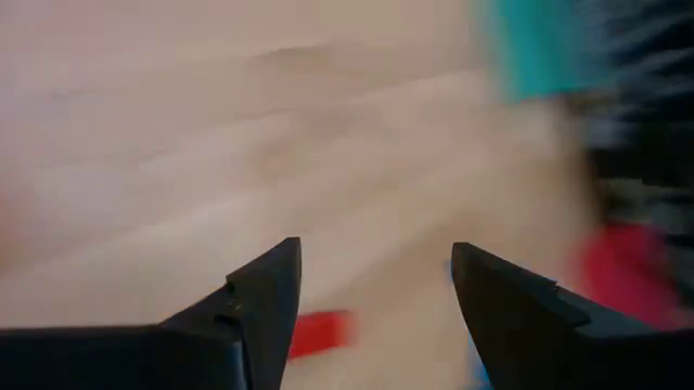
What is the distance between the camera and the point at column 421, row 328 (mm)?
323 mm.
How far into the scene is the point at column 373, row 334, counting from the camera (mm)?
292 mm.
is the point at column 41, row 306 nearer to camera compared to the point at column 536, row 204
Yes.
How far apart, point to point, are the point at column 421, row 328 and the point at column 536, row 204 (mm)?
268 mm.
